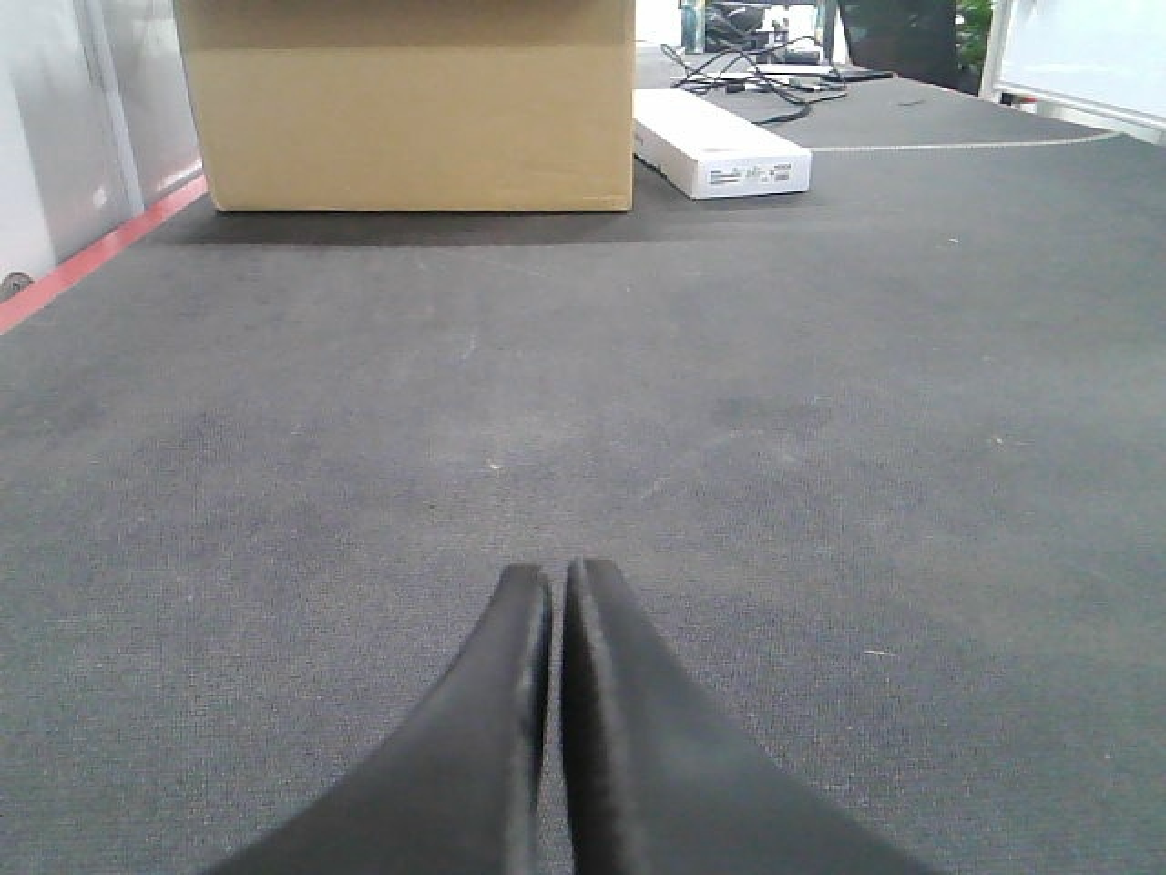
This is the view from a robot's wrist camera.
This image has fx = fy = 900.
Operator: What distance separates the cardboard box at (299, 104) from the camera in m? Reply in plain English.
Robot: From the viewpoint of this photo, the cardboard box at (299, 104) is 0.927 metres away.
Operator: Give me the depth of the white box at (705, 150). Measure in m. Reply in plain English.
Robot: The camera sees the white box at (705, 150) at a depth of 1.037 metres.
